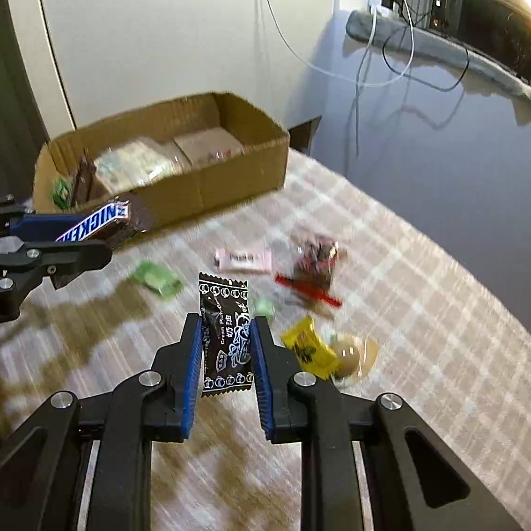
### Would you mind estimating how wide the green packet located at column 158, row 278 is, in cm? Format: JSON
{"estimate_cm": 2.5}

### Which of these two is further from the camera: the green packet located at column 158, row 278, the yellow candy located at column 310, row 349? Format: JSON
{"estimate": "green packet"}

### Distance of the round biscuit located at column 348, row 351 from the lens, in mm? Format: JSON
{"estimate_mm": 183}

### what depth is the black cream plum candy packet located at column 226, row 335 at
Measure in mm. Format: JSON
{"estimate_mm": 117}

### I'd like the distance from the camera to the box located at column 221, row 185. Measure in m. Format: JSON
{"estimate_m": 0.270}

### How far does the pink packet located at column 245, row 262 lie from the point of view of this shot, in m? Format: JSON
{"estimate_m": 0.249}

